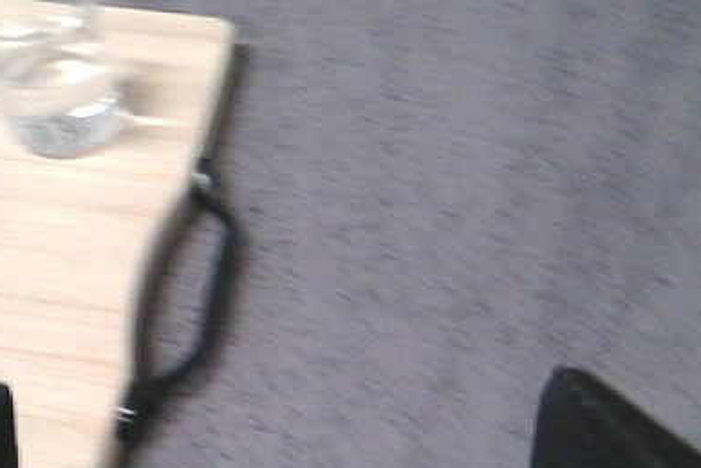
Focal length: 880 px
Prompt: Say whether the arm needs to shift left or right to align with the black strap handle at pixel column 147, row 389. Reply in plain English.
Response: The black strap handle at pixel column 147, row 389 lies to the gripper's left.

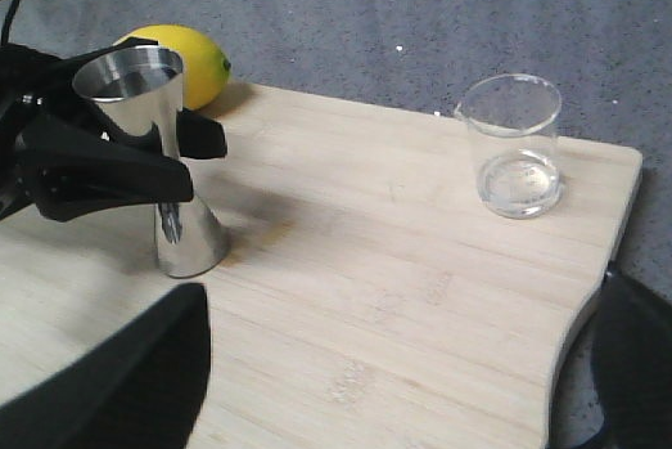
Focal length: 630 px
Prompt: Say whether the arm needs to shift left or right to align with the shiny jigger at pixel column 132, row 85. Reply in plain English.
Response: The shiny jigger at pixel column 132, row 85 lies to the gripper's left.

